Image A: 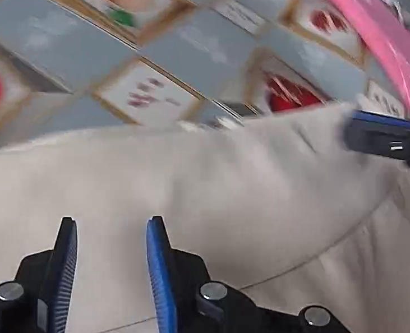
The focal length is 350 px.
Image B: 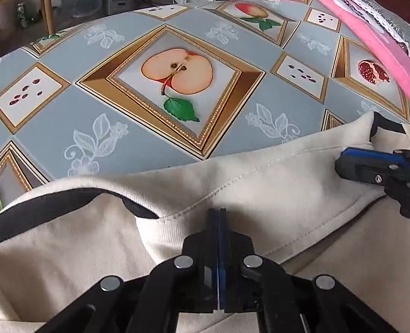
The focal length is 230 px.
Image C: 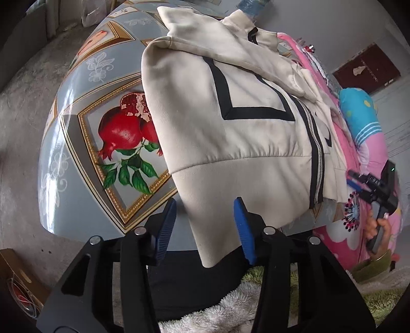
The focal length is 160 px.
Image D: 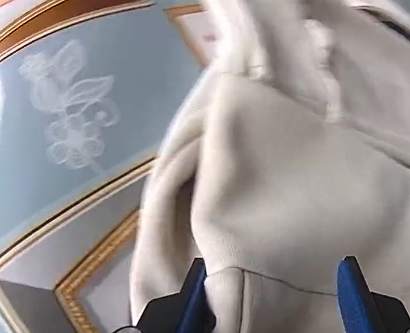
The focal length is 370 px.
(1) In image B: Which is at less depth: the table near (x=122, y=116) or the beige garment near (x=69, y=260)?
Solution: the beige garment
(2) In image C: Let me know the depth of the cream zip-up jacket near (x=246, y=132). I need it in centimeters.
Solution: 17.6 cm
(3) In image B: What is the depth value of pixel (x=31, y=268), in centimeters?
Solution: 9.1 cm
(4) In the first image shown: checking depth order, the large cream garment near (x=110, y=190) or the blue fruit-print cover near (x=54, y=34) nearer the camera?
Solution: the large cream garment
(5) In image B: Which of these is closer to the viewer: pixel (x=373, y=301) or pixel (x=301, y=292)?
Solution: pixel (x=301, y=292)
